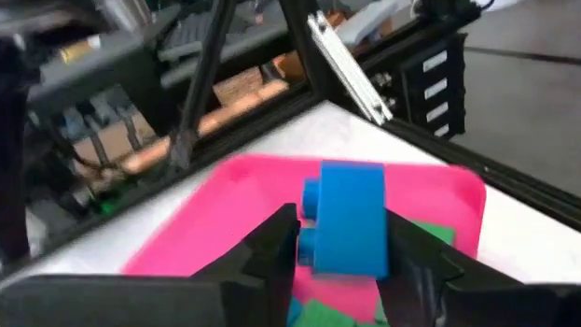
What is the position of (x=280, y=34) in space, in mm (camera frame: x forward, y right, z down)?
(605, -20, -258)

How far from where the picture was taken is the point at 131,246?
31.3 centimetres

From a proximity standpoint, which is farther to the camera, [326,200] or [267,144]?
[267,144]

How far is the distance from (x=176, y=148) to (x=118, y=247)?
12.4 cm

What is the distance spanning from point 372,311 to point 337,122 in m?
0.245

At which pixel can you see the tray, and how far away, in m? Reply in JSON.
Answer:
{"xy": [227, 211], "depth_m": 0.248}

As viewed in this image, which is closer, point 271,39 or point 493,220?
point 493,220

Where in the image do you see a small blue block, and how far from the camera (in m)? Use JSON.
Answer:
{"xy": [353, 217], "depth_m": 0.083}

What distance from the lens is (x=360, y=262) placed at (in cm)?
7.8

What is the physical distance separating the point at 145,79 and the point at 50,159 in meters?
0.303

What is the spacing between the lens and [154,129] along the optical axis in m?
0.649

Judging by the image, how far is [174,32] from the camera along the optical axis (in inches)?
27.79

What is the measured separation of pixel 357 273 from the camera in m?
0.077

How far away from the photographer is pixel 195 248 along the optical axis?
0.732 ft

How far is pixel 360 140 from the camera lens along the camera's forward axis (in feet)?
1.056

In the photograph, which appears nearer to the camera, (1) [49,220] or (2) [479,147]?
(1) [49,220]

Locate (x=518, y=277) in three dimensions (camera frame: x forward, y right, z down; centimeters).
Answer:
(16.7, 13.0, 6.4)

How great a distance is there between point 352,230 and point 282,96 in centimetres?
37.4

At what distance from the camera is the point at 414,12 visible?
50.0 centimetres
